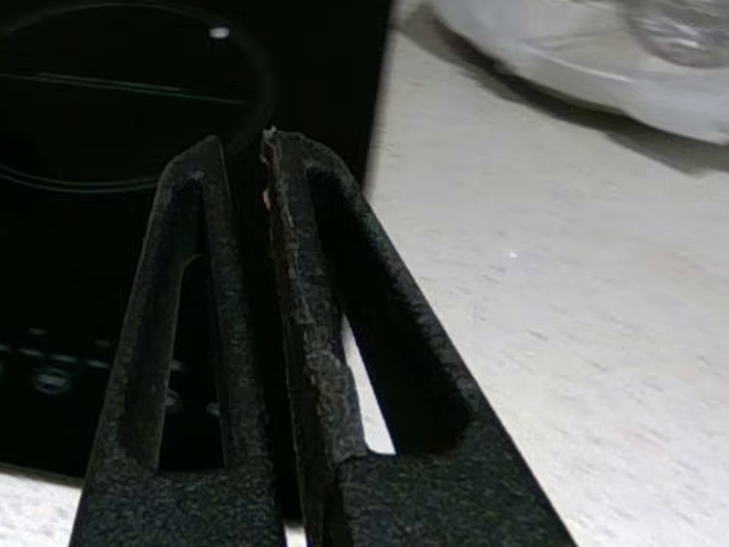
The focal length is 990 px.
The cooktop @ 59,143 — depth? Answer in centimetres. Depth: 50.9 centimetres.
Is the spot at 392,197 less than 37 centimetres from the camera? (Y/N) N
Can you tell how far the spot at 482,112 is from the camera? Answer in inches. It's about 22.3 inches away.
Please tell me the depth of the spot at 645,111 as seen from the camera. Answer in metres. Estimated at 0.537 metres.
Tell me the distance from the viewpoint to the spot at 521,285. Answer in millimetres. It's roughly 476 millimetres from the lens.
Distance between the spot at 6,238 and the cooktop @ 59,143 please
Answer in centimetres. Approximately 7.6 centimetres.
